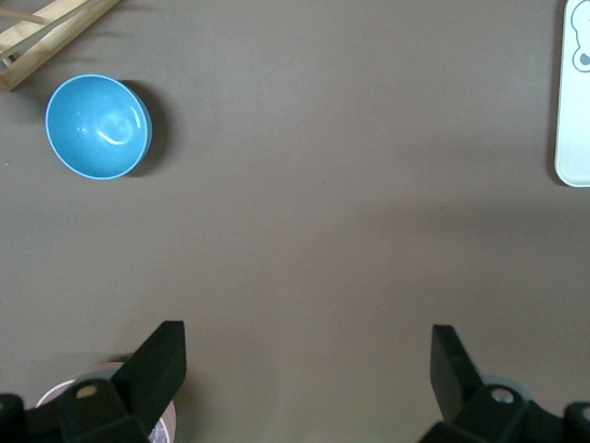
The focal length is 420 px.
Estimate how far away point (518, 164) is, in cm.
58.2
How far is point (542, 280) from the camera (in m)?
0.611
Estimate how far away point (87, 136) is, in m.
0.567
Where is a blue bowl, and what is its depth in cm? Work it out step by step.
Location: (96, 125)
Opposite edges: (62, 161), (132, 91)
Size in the image = sqrt((132 - 62)^2 + (161 - 91)^2) = 99 px
Real size: about 13.2 cm
Distance = focal length * real size / size in the image = 420 * 13.2 / 99 = 56.0 cm
